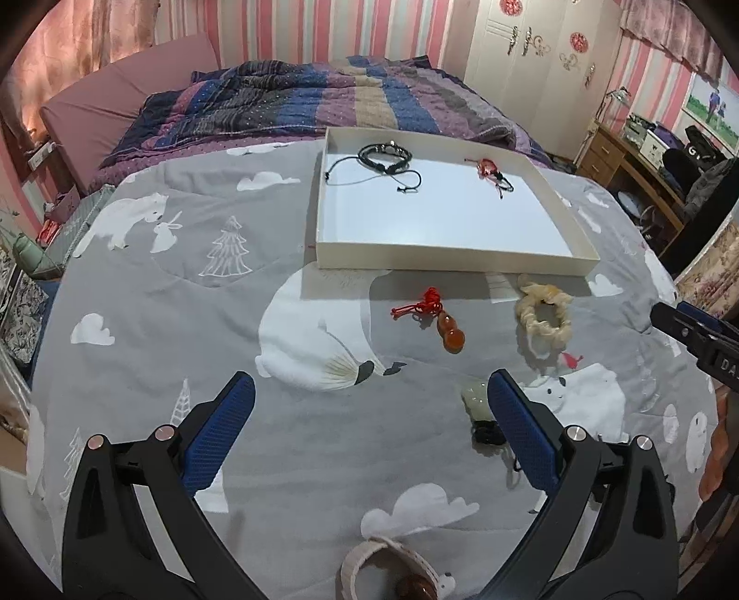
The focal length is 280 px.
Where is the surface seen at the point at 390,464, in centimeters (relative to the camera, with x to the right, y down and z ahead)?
(1.4, 11.1, 16.4)

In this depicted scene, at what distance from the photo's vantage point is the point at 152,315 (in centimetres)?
20.1

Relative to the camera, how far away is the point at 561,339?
0.681 feet

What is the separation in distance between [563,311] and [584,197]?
1.127 ft

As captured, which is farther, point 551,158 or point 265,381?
point 551,158

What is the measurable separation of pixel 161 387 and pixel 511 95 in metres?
2.80

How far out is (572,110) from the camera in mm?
1790

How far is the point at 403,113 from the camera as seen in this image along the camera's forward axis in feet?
3.32

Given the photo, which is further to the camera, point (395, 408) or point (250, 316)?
point (250, 316)

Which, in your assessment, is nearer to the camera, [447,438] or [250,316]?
[447,438]

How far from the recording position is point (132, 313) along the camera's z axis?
7.80 inches

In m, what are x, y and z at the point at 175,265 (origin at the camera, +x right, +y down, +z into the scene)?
(-0.192, -0.029, 0.234)

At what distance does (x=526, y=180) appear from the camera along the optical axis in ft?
1.29

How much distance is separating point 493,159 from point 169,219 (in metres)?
0.47

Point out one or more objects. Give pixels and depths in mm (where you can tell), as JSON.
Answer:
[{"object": "dark cord", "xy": [488, 433]}, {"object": "white tray", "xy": [457, 266], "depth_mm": 256}, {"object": "grey bear-print quilt", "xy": [185, 286], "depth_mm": 222}, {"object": "beige band", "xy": [384, 568]}, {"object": "red-knotted amber gourd charm", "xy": [446, 330], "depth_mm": 222}, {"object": "black cord bracelet", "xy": [386, 155]}]

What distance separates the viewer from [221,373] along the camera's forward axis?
0.18 meters

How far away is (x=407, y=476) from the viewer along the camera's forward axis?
0.16 metres

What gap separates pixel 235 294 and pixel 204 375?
7.4cm
